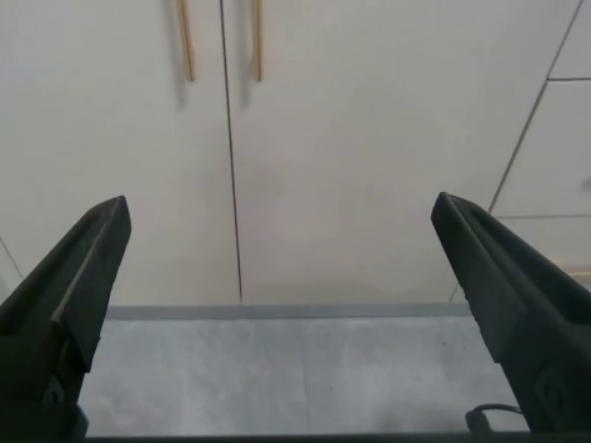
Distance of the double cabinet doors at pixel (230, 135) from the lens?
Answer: approx. 55.0 cm
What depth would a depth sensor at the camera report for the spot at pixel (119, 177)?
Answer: approx. 57.4 cm
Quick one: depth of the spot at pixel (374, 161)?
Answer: approx. 60.0 cm
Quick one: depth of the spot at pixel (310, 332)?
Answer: approx. 87.0 cm
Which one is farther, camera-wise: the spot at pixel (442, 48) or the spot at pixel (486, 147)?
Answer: the spot at pixel (486, 147)
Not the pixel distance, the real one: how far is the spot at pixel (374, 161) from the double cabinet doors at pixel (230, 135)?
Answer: approx. 20.8 cm
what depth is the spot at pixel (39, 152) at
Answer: approx. 53.3 cm
